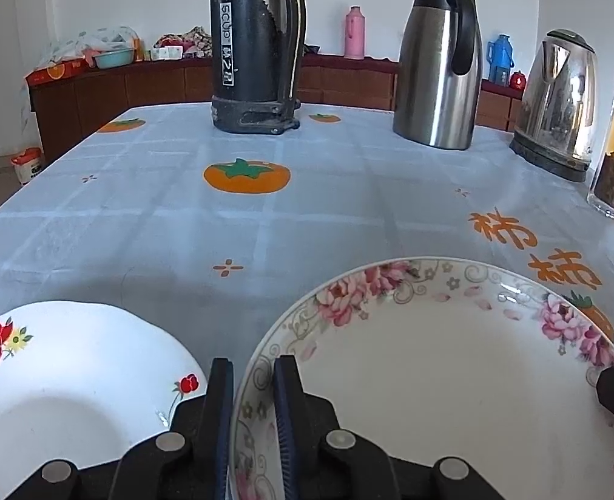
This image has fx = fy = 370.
Question: Tell me how far into the scene pixel (501,213) sits, measured from the camera.
Answer: 354 mm.

Question: Quick one: depth of pixel (501,70)?
Answer: 2126 mm.

Question: So how far away from us is pixel (530,443) in this picture?
Answer: 122 mm.

Question: What's the distance from my viewpoint to pixel (143,129)?
Answer: 527 mm.

